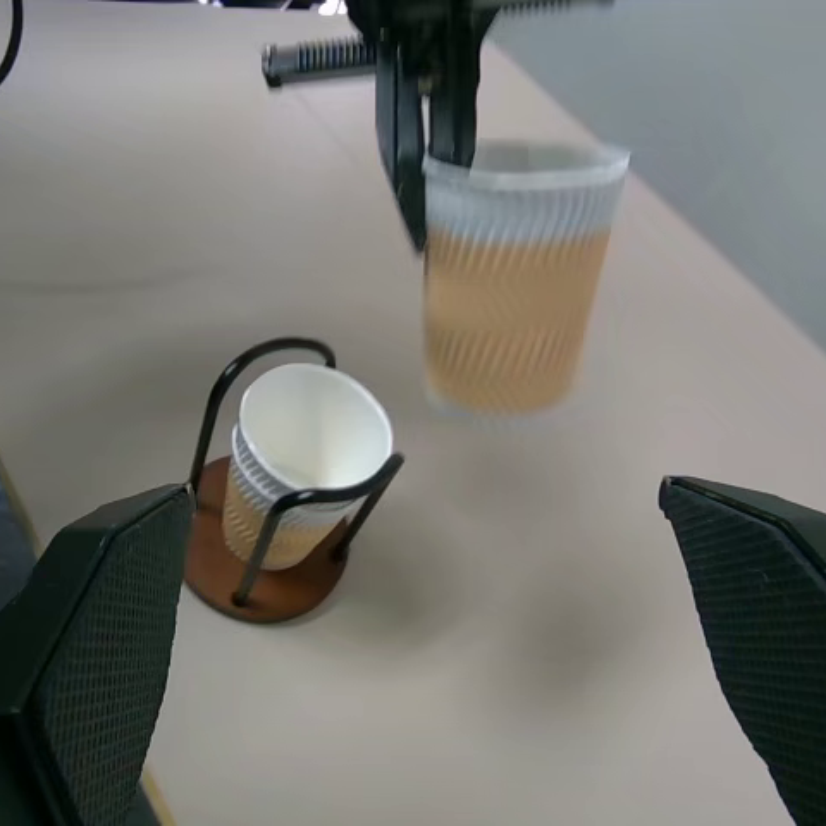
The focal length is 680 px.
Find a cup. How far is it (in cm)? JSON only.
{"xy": [522, 219], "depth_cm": 21.3}
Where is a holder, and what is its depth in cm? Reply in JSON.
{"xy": [234, 585], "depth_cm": 35.1}
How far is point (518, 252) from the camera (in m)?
0.220
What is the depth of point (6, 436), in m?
0.380
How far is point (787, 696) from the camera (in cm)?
7.5
